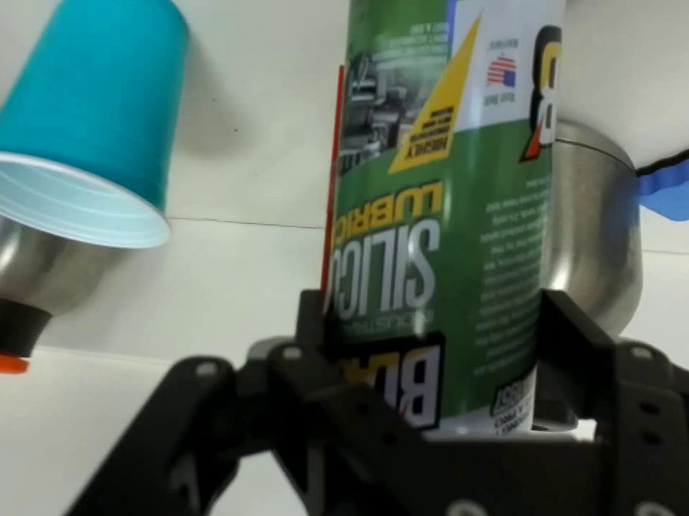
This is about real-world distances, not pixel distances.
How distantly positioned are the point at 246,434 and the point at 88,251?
36.5cm

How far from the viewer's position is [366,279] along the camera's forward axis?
0.439 feet

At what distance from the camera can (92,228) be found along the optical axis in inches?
11.13

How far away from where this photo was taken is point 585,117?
1.017 ft

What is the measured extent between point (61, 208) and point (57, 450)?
0.32 m

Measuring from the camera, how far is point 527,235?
0.14 meters

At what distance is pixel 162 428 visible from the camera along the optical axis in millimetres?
94

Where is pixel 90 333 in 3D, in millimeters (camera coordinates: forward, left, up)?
(519, 253, -76)

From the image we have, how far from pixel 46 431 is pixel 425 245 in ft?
1.63

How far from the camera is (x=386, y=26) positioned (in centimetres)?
13.1

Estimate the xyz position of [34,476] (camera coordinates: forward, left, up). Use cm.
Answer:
(47.5, 28.4, -20.0)

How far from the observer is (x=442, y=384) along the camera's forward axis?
0.426ft

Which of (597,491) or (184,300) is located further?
(184,300)

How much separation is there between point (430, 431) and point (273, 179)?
34.0cm

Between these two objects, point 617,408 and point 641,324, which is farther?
point 641,324

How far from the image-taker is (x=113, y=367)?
505 millimetres

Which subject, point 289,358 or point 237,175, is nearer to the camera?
point 289,358
